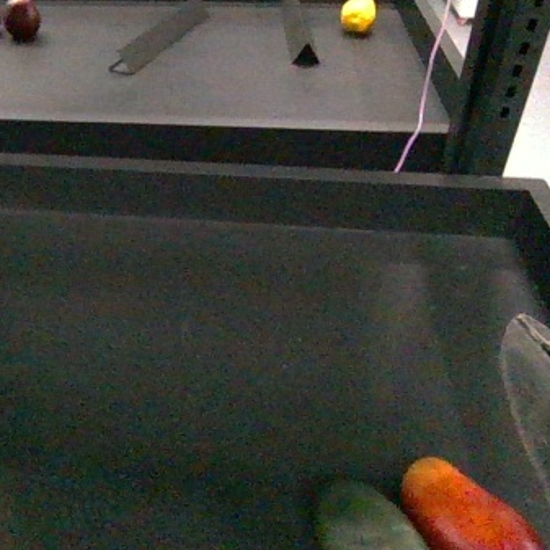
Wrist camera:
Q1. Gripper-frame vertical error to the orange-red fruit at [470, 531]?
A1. 0.358 m down.

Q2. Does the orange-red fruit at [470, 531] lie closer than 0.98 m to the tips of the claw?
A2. Yes.

